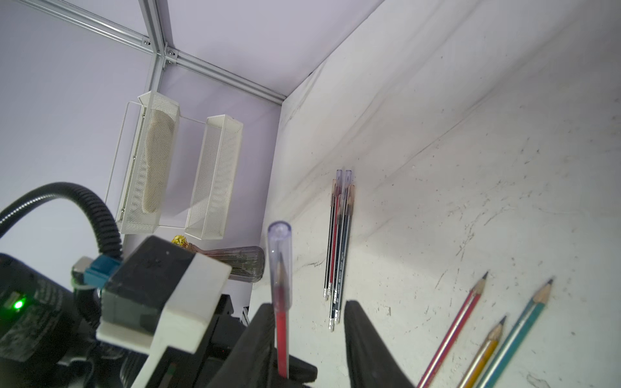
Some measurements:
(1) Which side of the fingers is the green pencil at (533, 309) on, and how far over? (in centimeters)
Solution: right: 15.8 cm
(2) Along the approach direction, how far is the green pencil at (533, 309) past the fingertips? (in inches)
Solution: 1.6 in
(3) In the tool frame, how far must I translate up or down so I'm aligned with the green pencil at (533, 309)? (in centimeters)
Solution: down: 5.0 cm
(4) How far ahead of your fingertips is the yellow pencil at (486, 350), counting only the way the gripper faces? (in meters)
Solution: 0.038 m
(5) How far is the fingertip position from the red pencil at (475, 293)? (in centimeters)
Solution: 16.8 cm
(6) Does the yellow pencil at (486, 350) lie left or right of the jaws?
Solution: right
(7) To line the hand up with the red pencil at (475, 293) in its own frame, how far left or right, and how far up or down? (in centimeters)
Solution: right: 14.0 cm; down: 6.6 cm
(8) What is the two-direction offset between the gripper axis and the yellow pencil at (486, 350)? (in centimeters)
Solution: right: 14.0 cm; down: 9.4 cm
